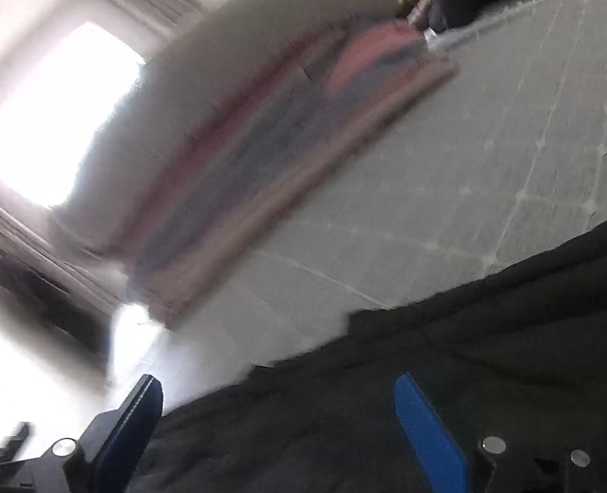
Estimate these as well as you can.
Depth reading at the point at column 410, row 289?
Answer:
0.286 m
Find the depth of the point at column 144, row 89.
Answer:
0.473 m
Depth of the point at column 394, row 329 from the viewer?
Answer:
0.255 m
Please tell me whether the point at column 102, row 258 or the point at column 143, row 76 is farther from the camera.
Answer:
the point at column 102, row 258
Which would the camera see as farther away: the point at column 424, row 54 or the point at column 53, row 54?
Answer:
the point at column 53, row 54
